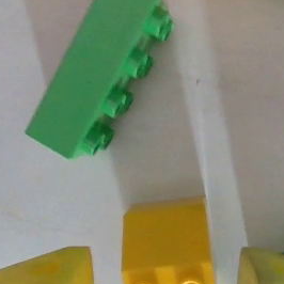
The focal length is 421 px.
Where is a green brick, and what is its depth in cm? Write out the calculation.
Position in the image: (96, 64)
Edges: (67, 51), (128, 83)
Apparent size = √((128 - 67)² + (83 - 51)²) = 69 px
Actual size ≈ 2.5 cm
Distance = focal length · actual size / apparent size = 421 · 2.5 / 69 = 15.3 cm
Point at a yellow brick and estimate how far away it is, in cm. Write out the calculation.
Position in the image: (165, 240)
Edges: (122, 262), (210, 251)
Apparent size = √((210 - 122)² + (262 - 251)²) = 89 px
Actual size ≈ 3.1 cm
Distance = focal length · actual size / apparent size = 421 · 3.1 / 89 = 14.7 cm
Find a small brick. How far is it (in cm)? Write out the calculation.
Position in the image: (166, 267)
Edges: (122, 262), (211, 251)
Apparent size = √((211 - 122)² + (262 - 251)²) = 90 px
Actual size ≈ 3.1 cm
Distance = focal length · actual size / apparent size = 421 · 3.1 / 90 = 14.5 cm
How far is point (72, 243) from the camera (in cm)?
17.8
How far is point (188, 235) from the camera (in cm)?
15.1
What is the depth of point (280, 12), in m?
0.16
